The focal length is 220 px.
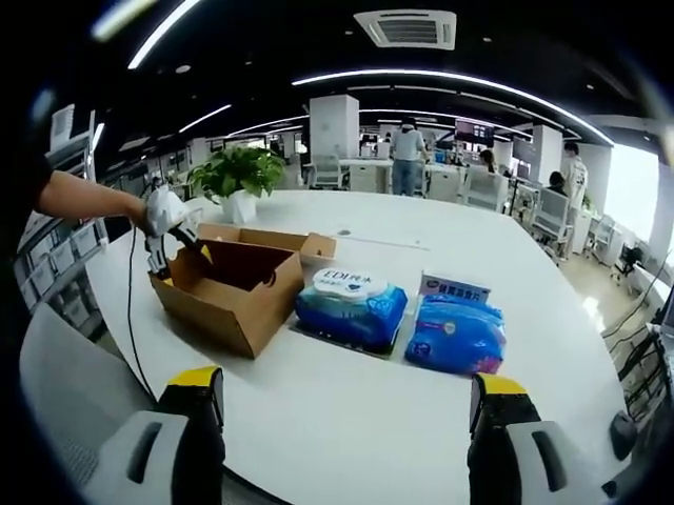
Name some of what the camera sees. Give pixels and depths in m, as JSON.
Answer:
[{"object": "box", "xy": [233, 284], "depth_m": 0.421}, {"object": "white table", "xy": [348, 421], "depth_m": 0.201}, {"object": "potted plant", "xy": [240, 168], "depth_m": 0.661}]

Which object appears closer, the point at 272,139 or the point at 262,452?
the point at 262,452

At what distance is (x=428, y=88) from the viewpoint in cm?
350.9

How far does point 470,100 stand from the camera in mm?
3623

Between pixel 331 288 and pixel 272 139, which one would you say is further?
pixel 272 139

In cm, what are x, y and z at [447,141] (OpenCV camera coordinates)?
(257.3, -339.5, 468.3)

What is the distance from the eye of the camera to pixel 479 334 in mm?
230

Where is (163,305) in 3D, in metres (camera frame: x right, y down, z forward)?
(-0.386, 0.072, 0.344)

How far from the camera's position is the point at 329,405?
0.217 meters

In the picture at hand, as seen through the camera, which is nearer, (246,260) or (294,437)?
(294,437)

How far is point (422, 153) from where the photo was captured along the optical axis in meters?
2.437

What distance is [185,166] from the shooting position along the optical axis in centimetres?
428.1

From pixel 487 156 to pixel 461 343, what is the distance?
2875mm

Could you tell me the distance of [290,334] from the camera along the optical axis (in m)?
0.314

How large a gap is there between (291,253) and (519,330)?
408 millimetres

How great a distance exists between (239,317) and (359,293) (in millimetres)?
151

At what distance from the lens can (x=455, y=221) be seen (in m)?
0.748

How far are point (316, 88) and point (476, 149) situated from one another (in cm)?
381.7
